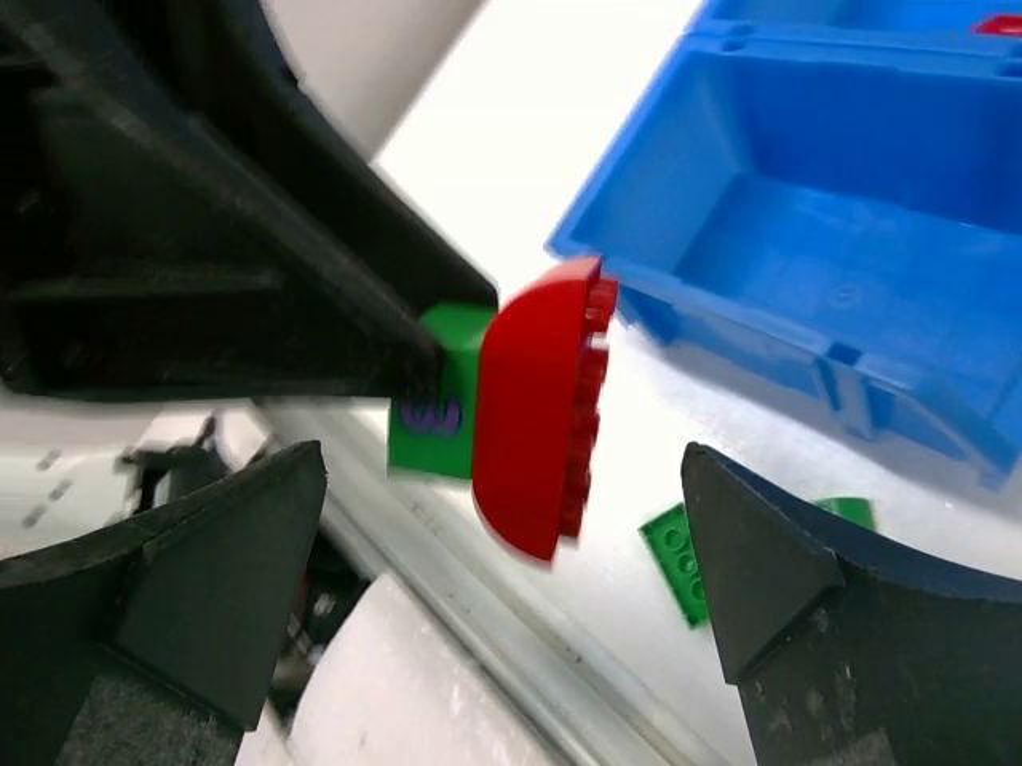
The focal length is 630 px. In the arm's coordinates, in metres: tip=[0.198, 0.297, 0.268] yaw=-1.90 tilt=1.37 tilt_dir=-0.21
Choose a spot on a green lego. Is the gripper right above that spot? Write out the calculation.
Green lego: at (431, 438)
Spot straight below the gripper: (500, 458)
Gap right in the picture ≈ -0.001 m
Gap up in the picture ≈ -0.003 m
Picture right, in the arm's axes = (cos(yaw), sin(yaw)) = (cos(-1.90), sin(-1.90)) = (-0.323, -0.946)
Picture up, in the arm's axes = (-sin(yaw), cos(yaw)) = (0.946, -0.323)
Move = gap right × picture right + gap up × picture up = -0.001 × (-0.323, -0.946) + (-0.003) × (0.946, -0.323) = (-0.003, 0.002) m
Goal = tip + move = (0.198, 0.297) + (-0.003, 0.002) = (0.195, 0.299) m
Length of the move = √((-0.003)² + 0.002²) = 0.004 m
Lined up (within 0.02 m)? 0.004 < 0.02, so yes
